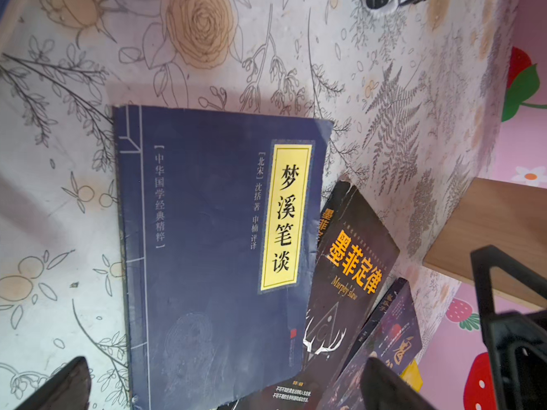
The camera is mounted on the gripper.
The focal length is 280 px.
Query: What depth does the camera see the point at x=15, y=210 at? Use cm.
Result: 9.2 cm.
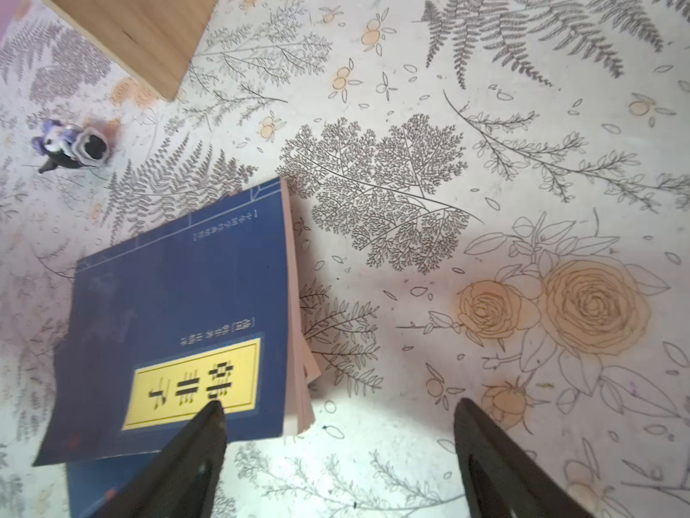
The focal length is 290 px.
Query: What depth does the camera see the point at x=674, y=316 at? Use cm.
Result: 12.1 cm.
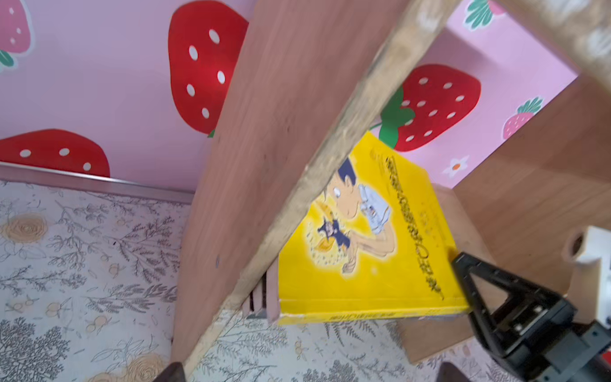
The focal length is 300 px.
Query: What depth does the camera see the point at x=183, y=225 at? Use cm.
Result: 46.7 cm.
